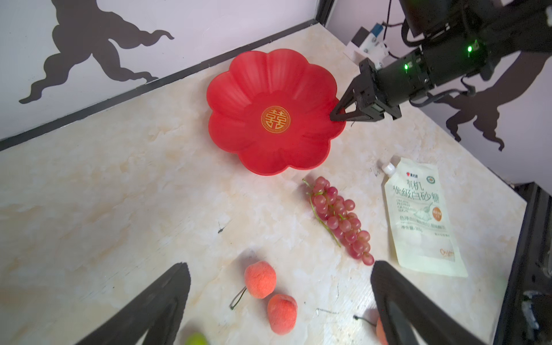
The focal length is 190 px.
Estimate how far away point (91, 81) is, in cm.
34.0
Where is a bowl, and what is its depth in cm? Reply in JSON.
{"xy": [257, 89], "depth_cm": 41.0}
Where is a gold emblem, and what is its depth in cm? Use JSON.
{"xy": [276, 119], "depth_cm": 39.8}
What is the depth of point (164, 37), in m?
0.38
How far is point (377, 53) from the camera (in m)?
0.31
